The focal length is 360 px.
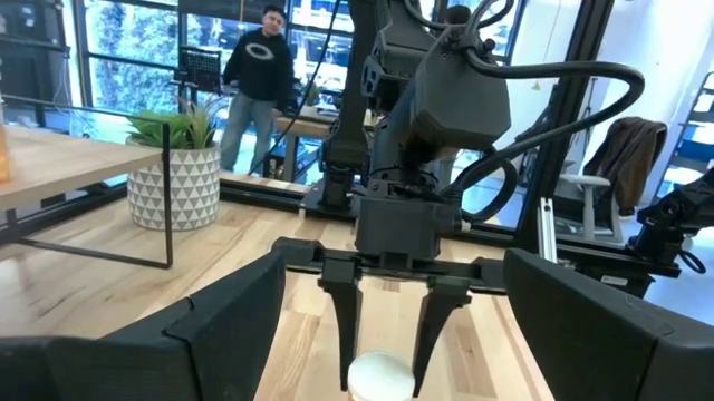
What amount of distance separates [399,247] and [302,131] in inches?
69.45

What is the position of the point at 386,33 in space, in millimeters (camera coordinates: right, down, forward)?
(22, -147, 311)

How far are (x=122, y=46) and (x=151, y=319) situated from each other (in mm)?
4745

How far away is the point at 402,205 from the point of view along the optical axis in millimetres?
214

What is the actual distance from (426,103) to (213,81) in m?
3.999

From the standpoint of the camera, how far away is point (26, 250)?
0.433 m

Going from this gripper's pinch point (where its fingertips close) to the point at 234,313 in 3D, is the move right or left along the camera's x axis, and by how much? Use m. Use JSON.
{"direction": "left", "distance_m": 0.036}

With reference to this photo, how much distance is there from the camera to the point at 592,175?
2.208 m

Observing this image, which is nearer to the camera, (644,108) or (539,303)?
(539,303)

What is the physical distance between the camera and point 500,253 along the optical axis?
25.52 inches

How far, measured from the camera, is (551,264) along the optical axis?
0.092 m

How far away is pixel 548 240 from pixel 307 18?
3.618 m

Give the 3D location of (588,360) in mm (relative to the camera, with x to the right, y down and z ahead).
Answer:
(46, 32, 72)

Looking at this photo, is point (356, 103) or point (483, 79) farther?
point (356, 103)

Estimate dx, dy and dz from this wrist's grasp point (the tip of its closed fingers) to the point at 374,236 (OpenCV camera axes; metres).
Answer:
(-0.002, 0.002, 0.119)

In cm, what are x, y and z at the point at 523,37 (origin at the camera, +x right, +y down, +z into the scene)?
(168.6, -172.6, 370.7)

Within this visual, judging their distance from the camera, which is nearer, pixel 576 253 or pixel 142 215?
pixel 142 215

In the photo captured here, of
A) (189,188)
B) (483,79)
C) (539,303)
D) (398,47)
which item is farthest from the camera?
(189,188)

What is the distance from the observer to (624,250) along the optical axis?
0.694 meters

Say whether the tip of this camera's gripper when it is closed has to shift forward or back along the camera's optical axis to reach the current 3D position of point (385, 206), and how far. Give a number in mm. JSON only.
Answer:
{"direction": "forward", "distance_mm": 108}

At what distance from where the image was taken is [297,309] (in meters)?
0.407

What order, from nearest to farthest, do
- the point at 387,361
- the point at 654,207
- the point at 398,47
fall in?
1. the point at 387,361
2. the point at 398,47
3. the point at 654,207

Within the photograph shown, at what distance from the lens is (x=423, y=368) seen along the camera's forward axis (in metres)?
0.248

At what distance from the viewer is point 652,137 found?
190.4 cm

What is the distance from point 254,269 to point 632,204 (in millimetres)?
2416

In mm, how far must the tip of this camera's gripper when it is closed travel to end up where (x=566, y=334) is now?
48

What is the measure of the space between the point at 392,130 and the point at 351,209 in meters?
0.419
